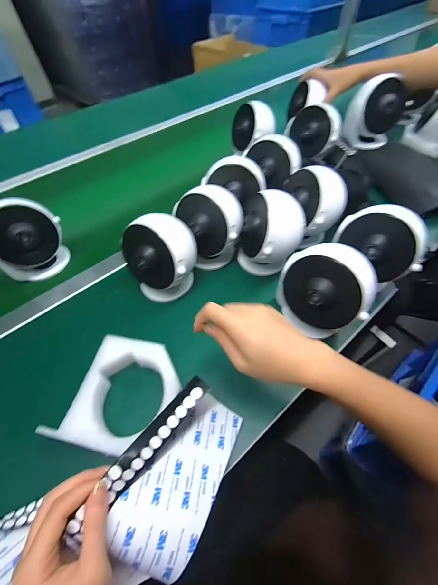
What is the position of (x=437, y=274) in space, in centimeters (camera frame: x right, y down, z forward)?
(62.3, -5.0, 72.8)

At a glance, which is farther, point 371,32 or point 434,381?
point 371,32

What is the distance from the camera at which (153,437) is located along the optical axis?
224 millimetres

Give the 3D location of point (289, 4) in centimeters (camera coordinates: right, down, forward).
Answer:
(40.9, -167.0, 148.2)

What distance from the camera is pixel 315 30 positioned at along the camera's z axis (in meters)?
1.530

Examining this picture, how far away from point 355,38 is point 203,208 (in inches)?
88.42

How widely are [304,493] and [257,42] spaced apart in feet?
7.682

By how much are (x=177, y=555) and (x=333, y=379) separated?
19.5 cm

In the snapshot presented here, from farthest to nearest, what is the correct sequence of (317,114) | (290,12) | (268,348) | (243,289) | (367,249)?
(290,12), (317,114), (243,289), (367,249), (268,348)

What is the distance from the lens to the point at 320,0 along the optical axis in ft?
4.666

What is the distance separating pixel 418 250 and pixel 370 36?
2246mm

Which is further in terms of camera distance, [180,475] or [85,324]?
[85,324]

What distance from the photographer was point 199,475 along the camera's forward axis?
24.7 centimetres

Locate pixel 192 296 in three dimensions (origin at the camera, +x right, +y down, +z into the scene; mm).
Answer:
(-45, 7, 434)

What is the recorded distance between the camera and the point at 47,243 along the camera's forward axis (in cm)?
43.3

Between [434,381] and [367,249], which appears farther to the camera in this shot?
[434,381]

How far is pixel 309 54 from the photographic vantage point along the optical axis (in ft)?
4.307

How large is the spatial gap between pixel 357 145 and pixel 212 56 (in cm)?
173.6

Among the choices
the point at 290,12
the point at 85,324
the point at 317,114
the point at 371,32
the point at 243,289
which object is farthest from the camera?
the point at 371,32

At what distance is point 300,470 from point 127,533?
0.288m

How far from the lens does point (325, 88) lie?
62.8cm

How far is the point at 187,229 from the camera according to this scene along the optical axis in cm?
36.7

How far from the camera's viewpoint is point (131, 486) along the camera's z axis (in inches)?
8.72
